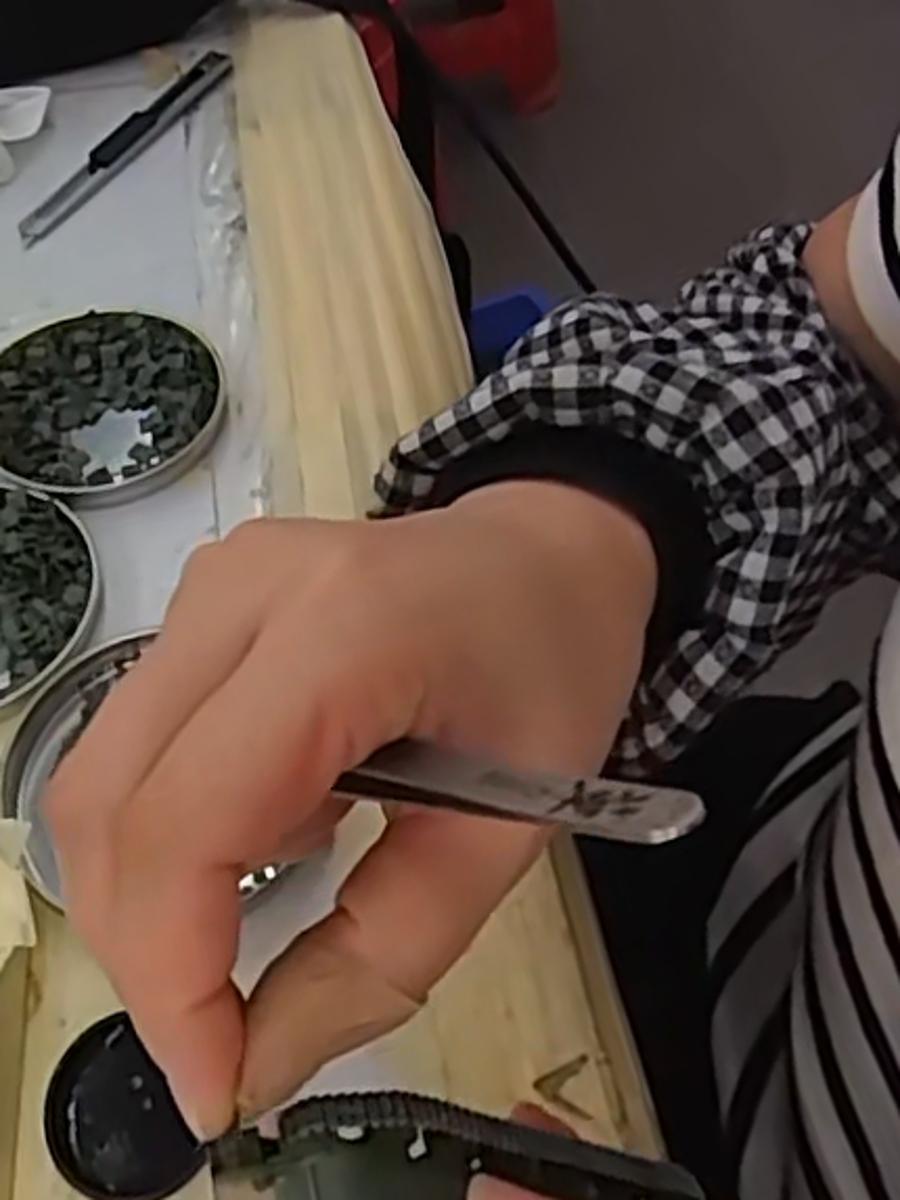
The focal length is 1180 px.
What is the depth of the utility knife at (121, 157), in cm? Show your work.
Opposite edges: (20, 239), (227, 55)
Physical size parallel to the image plane ≈ 11.0 cm
Size in pixels = √((227 - 20)² + (239 - 55)²) = 277 px
Depth = focal length × physical size / size in pixels = 1180 × 11.0 / 277 = 46.9 cm
